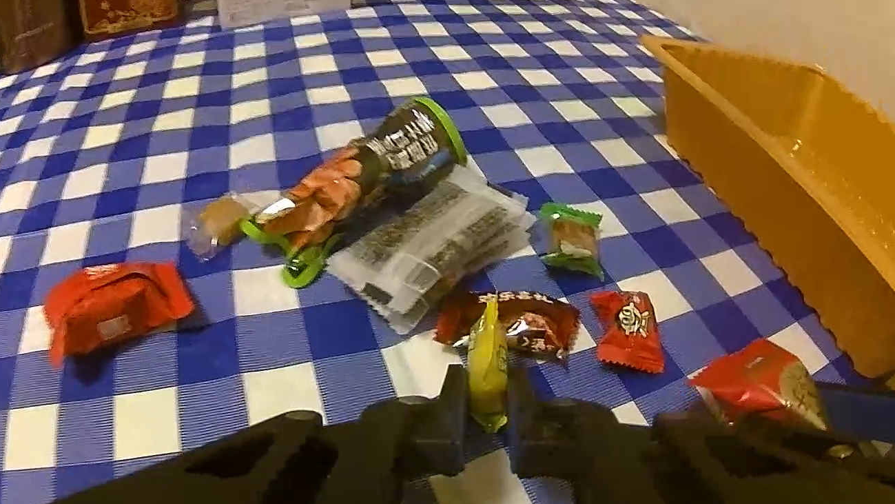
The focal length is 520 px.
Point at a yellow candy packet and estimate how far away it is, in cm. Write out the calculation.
Location: (489, 370)
Edges: (466, 364), (508, 364)
Size in the image = 508 − 466 = 42 px
True size ≈ 1.2 cm
Distance from the camera = focal length × true size ÷ size in the image = 520 × 1.2 ÷ 42 = 14.9 cm
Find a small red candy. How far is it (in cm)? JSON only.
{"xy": [628, 331], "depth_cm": 19.1}
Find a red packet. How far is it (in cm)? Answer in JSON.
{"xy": [117, 306], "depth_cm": 15.8}
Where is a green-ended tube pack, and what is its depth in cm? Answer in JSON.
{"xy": [372, 174], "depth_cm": 22.4}
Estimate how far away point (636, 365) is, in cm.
18.9
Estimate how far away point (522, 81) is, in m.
0.38
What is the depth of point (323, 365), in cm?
18.1
